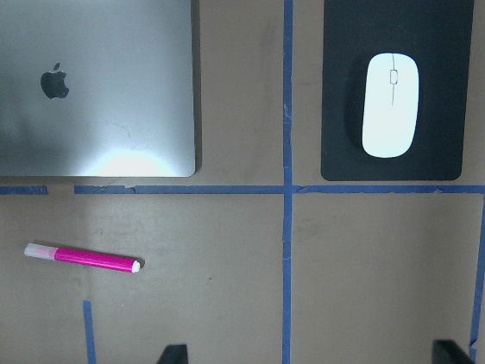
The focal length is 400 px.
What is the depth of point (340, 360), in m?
0.511
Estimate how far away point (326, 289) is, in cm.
49.4
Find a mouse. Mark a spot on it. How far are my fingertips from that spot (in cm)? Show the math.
Where the fingertips would meet: at (308, 354), depth ~ 16.0 cm
Mouse: at (390, 114), depth ~ 43.4 cm
Ahead = object depth - fingertip depth = 43.4 - 16.0 = 27.4 cm
Right of the fingertips ~ 10.8 cm
Down from the fingertips ~ -15.8 cm
Straight-line distance = sqrt(ahead**2 + right**2 + down**2) = sqrt(27.4**2 + 10.8**2 + (-15.8)**2) = 33.4 cm
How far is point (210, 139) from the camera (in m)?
0.459
